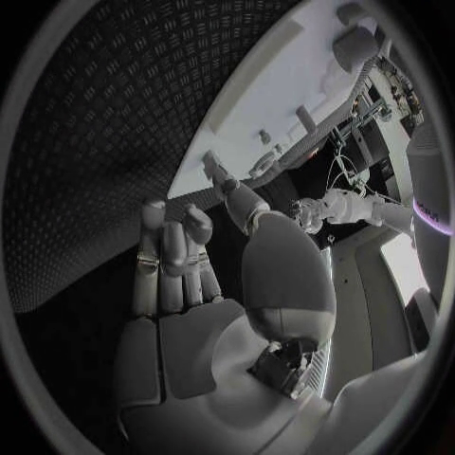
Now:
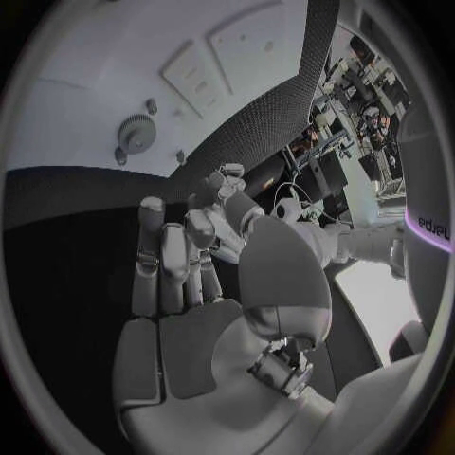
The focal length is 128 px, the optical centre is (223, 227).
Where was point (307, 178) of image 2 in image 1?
[352, 149]
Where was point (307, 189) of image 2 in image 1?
[353, 159]
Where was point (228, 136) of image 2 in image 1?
[300, 144]
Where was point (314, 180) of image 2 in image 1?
[358, 150]
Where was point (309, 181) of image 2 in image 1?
[354, 151]
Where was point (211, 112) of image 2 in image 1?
[298, 140]
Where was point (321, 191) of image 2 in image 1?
[366, 161]
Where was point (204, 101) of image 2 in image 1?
[297, 138]
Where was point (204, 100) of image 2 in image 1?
[297, 137]
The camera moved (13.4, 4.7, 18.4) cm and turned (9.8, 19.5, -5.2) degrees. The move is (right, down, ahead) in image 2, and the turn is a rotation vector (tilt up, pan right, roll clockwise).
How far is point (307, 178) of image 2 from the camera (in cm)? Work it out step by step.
Same point in image 1: (352, 149)
Lens distortion: too large to triangulate
Estimated depth ≈ 110.5 cm
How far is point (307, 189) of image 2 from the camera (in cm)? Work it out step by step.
Same point in image 1: (353, 159)
Lens distortion: too large to triangulate
Estimated depth ≈ 112.7 cm
